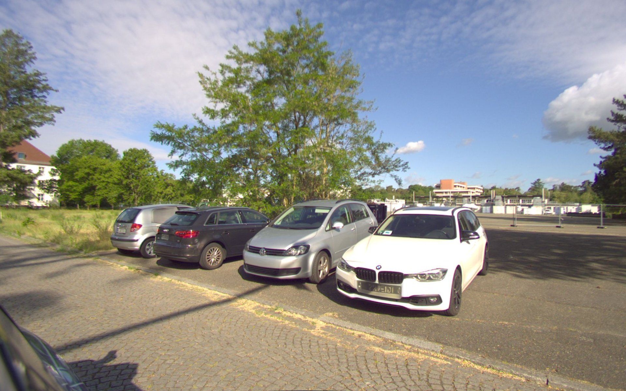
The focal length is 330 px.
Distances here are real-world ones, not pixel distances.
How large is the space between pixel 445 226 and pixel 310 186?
11878 mm

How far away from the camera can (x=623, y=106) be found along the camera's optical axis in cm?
3744

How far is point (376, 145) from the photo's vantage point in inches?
746

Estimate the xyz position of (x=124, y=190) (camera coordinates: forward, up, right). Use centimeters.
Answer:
(5815, 77, -3289)

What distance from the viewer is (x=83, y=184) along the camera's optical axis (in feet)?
211

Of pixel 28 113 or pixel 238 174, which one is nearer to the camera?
pixel 238 174

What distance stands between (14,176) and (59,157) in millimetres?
31414

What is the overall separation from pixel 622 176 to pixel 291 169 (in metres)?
37.4

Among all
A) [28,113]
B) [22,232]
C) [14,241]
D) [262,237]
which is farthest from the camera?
[28,113]

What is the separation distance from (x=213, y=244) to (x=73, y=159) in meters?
90.5

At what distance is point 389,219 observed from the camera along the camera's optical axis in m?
6.29

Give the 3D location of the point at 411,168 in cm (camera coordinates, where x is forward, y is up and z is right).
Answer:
(1679, 127, 533)

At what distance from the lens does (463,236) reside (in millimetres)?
5253

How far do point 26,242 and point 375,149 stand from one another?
17.3 metres

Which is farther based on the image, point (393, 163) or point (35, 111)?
point (35, 111)

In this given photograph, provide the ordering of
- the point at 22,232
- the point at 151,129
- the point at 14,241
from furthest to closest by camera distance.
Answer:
1. the point at 22,232
2. the point at 14,241
3. the point at 151,129

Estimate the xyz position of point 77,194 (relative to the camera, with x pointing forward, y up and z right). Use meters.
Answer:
(64.66, -0.01, -45.85)

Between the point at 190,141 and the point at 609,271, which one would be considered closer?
the point at 609,271

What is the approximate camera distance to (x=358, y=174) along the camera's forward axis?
861 inches

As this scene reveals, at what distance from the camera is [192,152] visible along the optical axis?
551 inches

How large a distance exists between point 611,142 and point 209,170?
4395 cm

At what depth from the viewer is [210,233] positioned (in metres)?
7.52

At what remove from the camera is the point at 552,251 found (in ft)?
31.0
